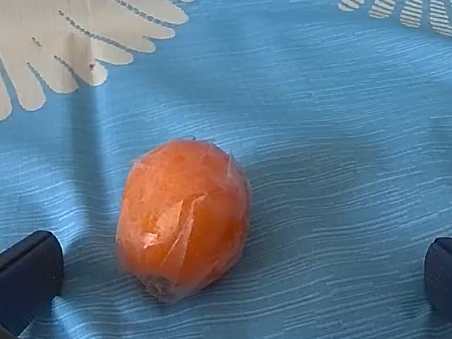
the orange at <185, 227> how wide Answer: 3.3cm.
